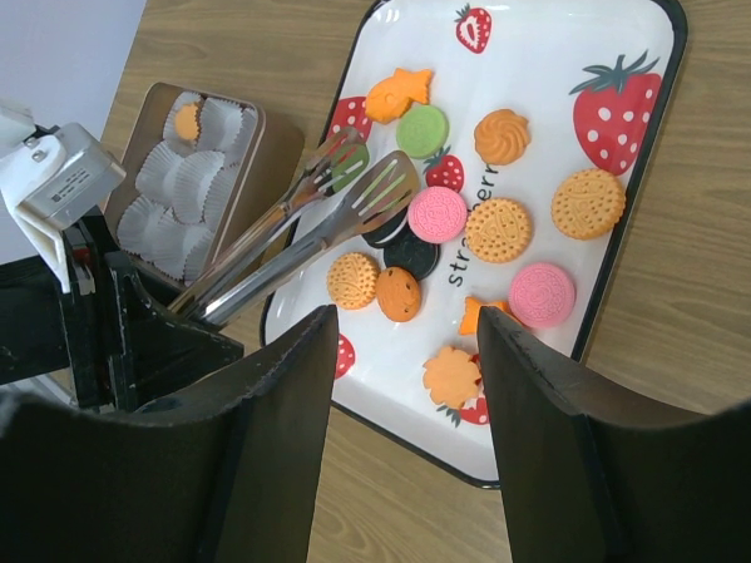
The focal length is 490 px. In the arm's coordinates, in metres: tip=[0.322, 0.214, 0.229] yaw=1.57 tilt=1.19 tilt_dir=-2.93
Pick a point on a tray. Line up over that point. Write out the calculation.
Tray: at (553, 30)
Going straight down, the gripper lands at: (556, 356)
Error right in the picture: about 0.021 m
Error up in the picture: about 0.234 m
Picture right, in the arm's axes = (cos(yaw), sin(yaw)) = (cos(1.57), sin(1.57)) = (0.001, 1.000)
Picture up, in the arm's axes = (-sin(yaw), cos(yaw)) = (-1.000, 0.001)
Move = error right * picture right + error up * picture up = 0.021 * (0.001, 1.000) + 0.234 * (-1.000, 0.001) = (-0.234, 0.021) m
Goal = tip + move = (0.322, 0.214) + (-0.234, 0.021) = (0.088, 0.235) m
Length of the move = sqrt((-0.234)^2 + 0.021^2) = 0.235 m
Lined up to begin with (within 0.02 m)? 0.235 >= 0.02, so no
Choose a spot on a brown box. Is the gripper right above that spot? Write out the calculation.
Brown box: at (268, 167)
Going straight down, the gripper lands at: (556, 356)
Error right in the picture: about -0.231 m
Error up in the picture: about 0.173 m
Picture right, in the arm's axes = (cos(yaw), sin(yaw)) = (cos(1.57), sin(1.57)) = (0.001, 1.000)
Picture up, in the arm's axes = (-sin(yaw), cos(yaw)) = (-1.000, 0.001)
Move = error right * picture right + error up * picture up = -0.231 * (0.001, 1.000) + 0.173 * (-1.000, 0.001) = (-0.173, -0.231) m
Goal = tip + move = (0.322, 0.214) + (-0.173, -0.231) = (0.149, -0.017) m
Length of the move = sqrt((-0.173)^2 + (-0.231)^2) = 0.289 m
Lined up (within 0.02 m)? 0.289 >= 0.02, so no
